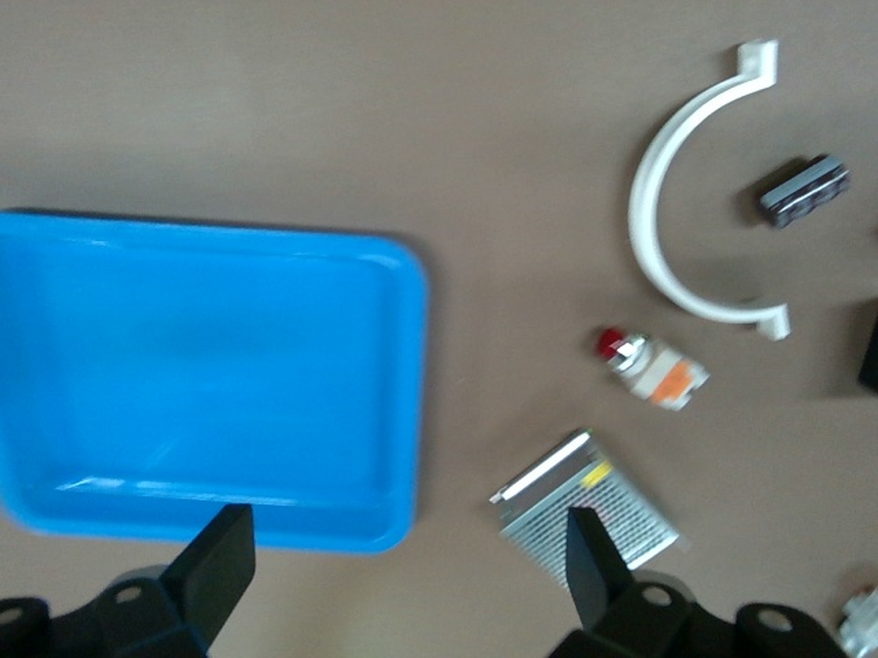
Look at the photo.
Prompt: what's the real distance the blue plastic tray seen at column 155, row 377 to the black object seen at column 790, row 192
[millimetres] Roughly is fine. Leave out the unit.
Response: 474

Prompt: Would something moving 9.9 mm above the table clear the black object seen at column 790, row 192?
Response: no

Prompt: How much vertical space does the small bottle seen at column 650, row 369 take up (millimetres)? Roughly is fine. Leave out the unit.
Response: 28

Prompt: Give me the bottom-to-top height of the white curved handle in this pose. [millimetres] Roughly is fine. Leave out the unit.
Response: 25

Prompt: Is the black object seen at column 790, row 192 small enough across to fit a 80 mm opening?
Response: yes

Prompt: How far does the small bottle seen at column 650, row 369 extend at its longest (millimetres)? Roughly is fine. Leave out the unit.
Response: 79

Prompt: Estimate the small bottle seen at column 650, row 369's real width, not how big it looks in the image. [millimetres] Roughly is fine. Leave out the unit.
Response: 42

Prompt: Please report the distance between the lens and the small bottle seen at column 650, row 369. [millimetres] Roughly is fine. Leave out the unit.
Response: 383

